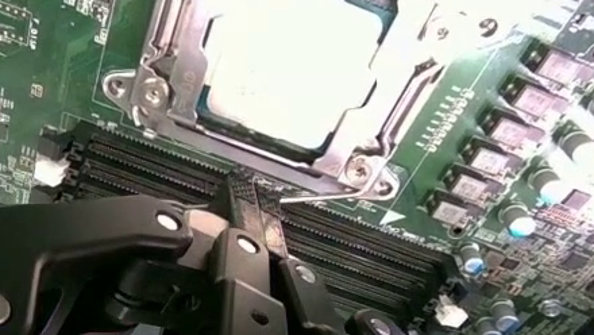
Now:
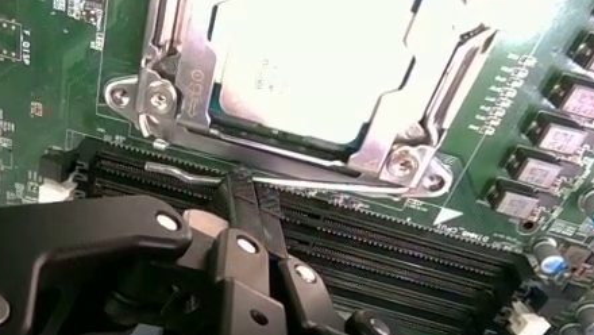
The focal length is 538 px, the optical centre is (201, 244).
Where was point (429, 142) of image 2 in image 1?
[382, 154]
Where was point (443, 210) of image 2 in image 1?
[389, 212]
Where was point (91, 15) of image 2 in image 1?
[98, 12]
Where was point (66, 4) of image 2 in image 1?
[76, 0]
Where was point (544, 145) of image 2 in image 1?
[475, 164]
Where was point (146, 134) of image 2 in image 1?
[137, 123]
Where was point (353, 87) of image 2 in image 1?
[322, 101]
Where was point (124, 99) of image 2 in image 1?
[120, 90]
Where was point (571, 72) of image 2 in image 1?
[500, 106]
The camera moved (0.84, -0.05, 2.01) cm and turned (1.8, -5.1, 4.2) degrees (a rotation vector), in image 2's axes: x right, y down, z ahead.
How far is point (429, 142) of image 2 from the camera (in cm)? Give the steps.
Same point in image 1: (382, 154)
Lens distortion: small
Without the rotation = (382, 154) rotated by (-1.8, 5.1, -4.2) degrees = (429, 153)
Shift in y = 153 - 142 = 11 px
Pixels from centre = 153 - 244 = -91 px
Depth = (focal length * move down - pixels from centre * move ahead) / shift = (538 * (-0.05) - (-91) * 2.01) / 11 = (-26.9 - (-182.91)) / 11 = 156.01 / 11 = 14.2 cm
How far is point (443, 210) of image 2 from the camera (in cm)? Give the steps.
Same point in image 1: (389, 212)
Lens distortion: small
Without the rotation = (389, 212) rotated by (-1.8, 5.1, -4.2) degrees = (442, 212)
Shift in y = 212 - 210 = 2 px, too small to triangulate
Estimated depth ≈ 15.9 cm
